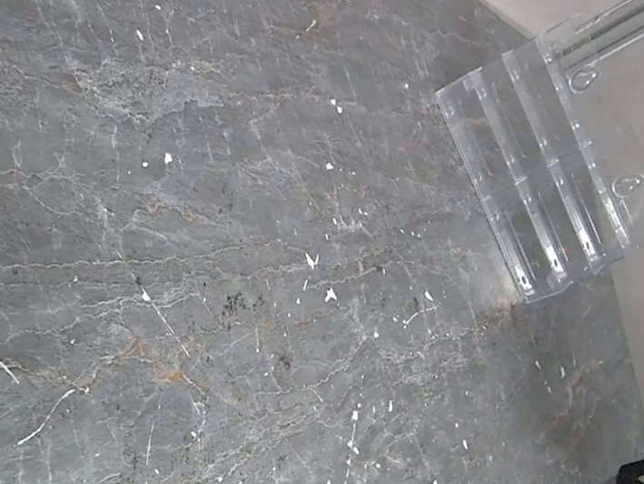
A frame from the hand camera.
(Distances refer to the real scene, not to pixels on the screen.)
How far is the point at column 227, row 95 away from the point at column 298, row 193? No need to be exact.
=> 3 inches.
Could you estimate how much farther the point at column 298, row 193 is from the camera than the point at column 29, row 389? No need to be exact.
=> 7 inches.
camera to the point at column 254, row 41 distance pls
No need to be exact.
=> 17 inches.
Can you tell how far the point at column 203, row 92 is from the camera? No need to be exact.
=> 15 inches.
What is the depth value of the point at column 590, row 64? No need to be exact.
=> 35 inches.
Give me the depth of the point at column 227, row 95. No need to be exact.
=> 15 inches.
